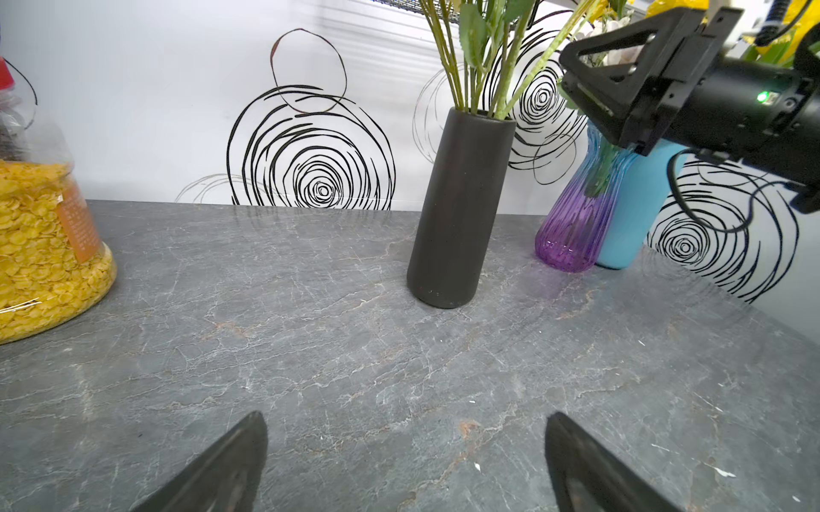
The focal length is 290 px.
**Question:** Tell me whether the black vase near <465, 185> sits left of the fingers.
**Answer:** No.

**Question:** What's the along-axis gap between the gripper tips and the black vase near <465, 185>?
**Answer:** Roughly 0.228 m.

